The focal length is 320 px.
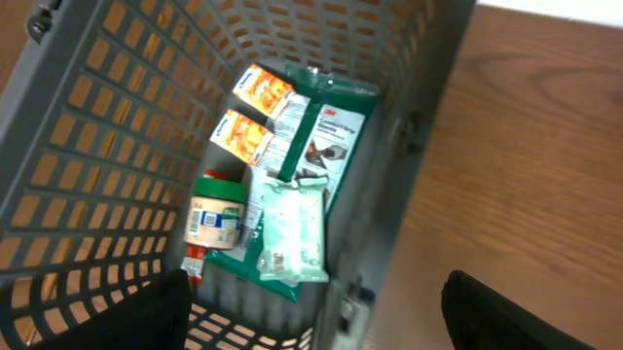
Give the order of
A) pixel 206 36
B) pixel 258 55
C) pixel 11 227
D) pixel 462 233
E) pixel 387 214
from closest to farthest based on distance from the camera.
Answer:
pixel 387 214 → pixel 11 227 → pixel 206 36 → pixel 462 233 → pixel 258 55

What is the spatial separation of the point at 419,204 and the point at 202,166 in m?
0.311

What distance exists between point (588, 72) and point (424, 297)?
0.379m

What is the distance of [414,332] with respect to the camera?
16.28 inches

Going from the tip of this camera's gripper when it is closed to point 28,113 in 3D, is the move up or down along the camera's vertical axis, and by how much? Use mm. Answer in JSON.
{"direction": "up", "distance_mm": 81}

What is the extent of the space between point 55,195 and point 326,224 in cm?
28.3

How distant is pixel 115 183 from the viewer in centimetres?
33.1

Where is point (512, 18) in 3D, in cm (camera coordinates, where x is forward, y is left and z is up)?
(45.7, -28.9, 22.9)

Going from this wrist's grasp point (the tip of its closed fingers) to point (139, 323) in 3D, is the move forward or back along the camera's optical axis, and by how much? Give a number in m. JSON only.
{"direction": "back", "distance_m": 0.024}

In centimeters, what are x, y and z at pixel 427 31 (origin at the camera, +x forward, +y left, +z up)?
(20.9, -7.5, 9.6)

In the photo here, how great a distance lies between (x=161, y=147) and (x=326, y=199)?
0.213 m

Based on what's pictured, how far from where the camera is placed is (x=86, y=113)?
0.278m

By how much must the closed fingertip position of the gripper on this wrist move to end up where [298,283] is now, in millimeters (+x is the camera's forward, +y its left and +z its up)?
(308, 20, -104)

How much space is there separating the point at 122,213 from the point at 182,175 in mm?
93

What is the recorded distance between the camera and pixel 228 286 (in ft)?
1.407

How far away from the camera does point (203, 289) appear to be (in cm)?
43.3

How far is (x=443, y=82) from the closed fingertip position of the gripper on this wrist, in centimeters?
14.3

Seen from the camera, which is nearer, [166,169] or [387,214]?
[387,214]

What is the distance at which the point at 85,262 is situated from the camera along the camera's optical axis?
0.324 meters

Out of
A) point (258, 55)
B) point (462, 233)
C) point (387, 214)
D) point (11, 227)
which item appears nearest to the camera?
point (387, 214)

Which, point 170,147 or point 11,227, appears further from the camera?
point 170,147

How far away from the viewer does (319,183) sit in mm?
412

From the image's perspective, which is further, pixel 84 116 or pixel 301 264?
pixel 301 264

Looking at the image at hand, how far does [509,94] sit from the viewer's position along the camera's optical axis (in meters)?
0.441

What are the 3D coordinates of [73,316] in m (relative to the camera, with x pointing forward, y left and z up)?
(0.299, 0.231, -0.135)

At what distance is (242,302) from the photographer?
422mm

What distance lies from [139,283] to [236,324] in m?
0.130
